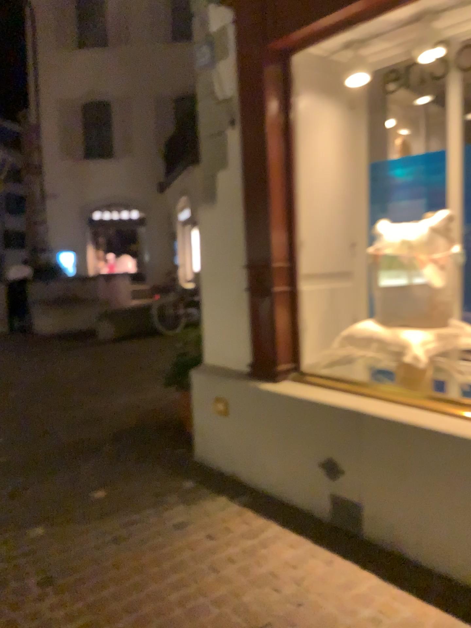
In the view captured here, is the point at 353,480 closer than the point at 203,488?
Yes

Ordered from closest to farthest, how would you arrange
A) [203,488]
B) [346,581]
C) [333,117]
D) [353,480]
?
[346,581]
[353,480]
[203,488]
[333,117]

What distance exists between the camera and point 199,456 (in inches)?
150

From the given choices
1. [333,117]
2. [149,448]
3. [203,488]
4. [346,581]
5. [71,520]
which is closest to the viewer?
[346,581]

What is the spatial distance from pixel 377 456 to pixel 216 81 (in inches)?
99.5

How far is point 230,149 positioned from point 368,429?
1.91 metres

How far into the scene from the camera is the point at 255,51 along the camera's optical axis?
3188mm

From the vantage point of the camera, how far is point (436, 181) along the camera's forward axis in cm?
335

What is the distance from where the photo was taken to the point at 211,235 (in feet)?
12.3

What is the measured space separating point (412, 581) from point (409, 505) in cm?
32

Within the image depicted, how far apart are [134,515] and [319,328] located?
1.71 meters

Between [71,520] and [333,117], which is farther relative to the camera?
[333,117]

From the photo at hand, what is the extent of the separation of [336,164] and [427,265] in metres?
1.12

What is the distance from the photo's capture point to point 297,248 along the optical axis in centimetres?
356

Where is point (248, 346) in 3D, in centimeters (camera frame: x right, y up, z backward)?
(9, -25, -343)

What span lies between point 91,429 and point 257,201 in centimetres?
262

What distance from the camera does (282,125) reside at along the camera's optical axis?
342 centimetres

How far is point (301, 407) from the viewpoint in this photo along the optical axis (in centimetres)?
299

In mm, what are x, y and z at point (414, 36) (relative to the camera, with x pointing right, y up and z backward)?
(1027, 1540, -3041)

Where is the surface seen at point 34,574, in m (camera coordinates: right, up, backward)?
(-0.99, -1.33, -2.65)

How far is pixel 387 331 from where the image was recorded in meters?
2.98

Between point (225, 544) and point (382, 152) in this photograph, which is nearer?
point (225, 544)

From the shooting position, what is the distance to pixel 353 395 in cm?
293
